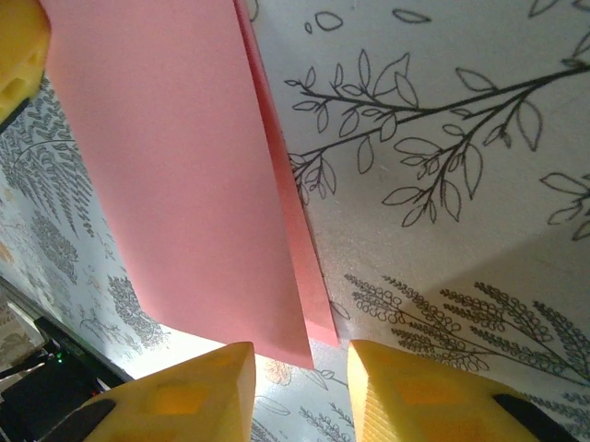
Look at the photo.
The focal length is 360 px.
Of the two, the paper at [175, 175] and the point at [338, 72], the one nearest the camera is the point at [338, 72].
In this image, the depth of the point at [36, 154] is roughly 17 centimeters.
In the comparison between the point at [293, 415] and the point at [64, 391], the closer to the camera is the point at [293, 415].
